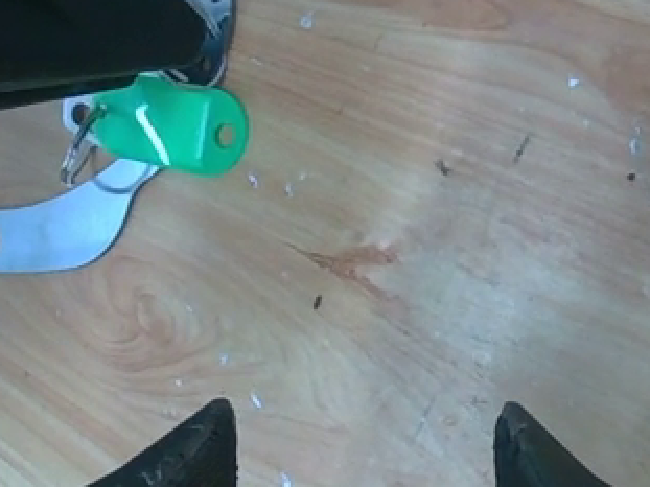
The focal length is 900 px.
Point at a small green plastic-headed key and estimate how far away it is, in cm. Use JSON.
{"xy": [170, 124], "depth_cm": 22.9}
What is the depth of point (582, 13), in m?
0.186
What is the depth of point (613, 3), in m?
0.183
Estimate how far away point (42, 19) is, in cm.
17.5
